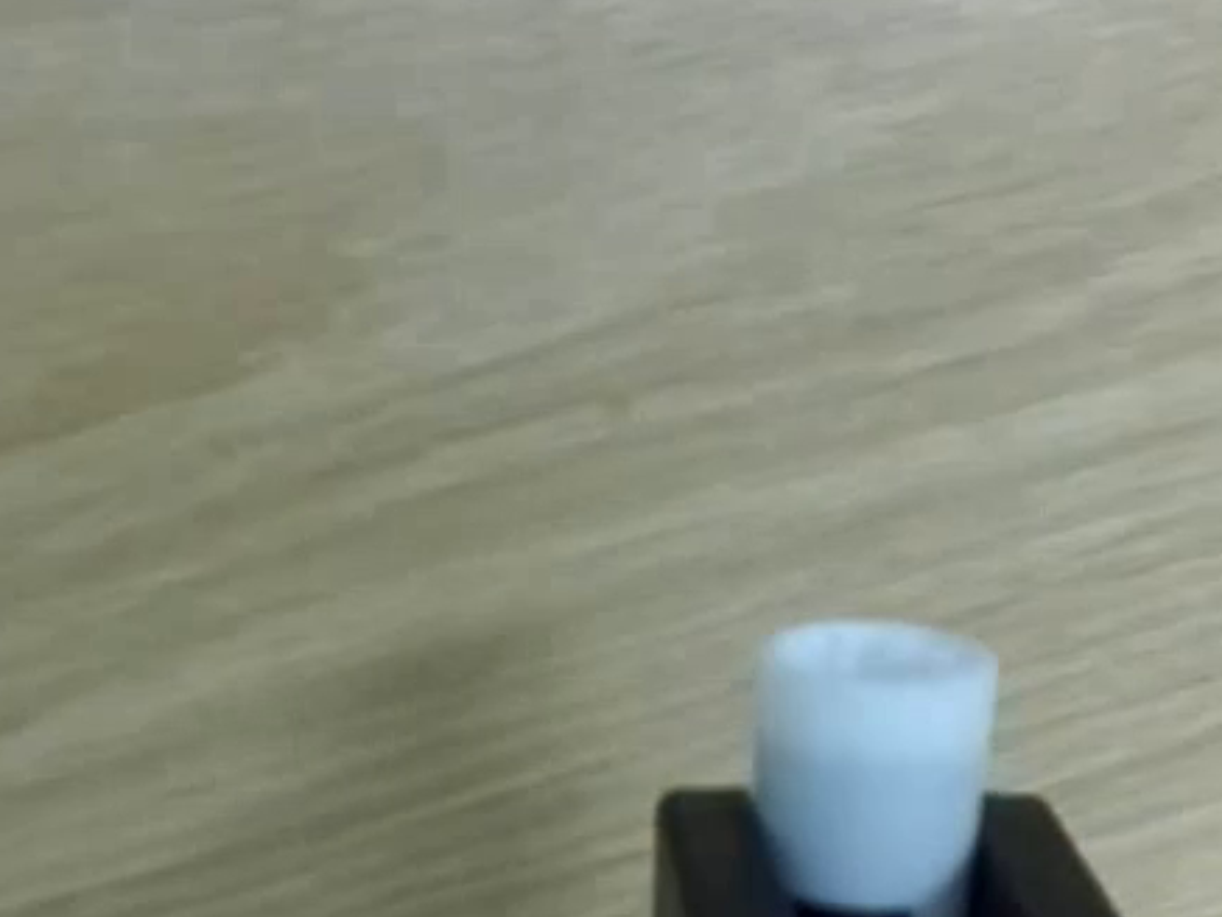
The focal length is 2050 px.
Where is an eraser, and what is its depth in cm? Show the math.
Position in the image: (876, 691)
Opposite edges: (757, 757), (986, 776)
Size in the image = √((986 - 757)² + (776 - 757)²) = 230 px
Real size ≈ 1.7 cm
Depth = focal length × real size / size in the image = 2050 × 1.7 / 230 = 15.2 cm
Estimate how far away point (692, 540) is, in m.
0.215
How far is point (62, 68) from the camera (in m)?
0.182
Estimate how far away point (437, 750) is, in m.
0.217
